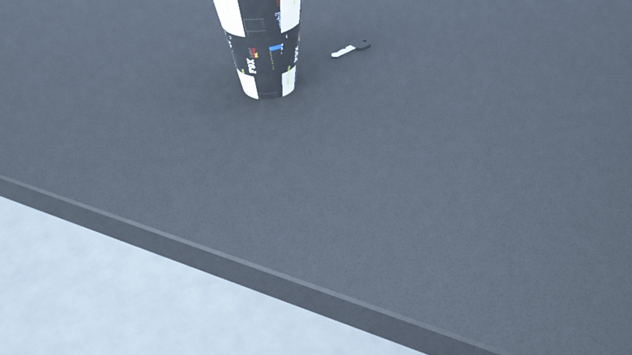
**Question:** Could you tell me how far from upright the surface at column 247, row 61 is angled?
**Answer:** 8 deg

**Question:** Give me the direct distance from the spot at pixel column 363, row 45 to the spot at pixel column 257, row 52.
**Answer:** 0.147 meters

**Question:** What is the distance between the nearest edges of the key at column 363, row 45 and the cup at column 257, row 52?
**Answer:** 0.051 meters

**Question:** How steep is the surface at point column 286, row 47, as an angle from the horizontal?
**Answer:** 82 deg

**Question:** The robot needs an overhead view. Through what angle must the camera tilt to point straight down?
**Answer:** 49 deg

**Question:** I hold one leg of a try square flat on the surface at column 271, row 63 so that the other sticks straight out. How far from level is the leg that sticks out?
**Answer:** 8 deg

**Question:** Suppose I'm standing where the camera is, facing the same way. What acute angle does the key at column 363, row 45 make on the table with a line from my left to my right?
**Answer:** 40 deg

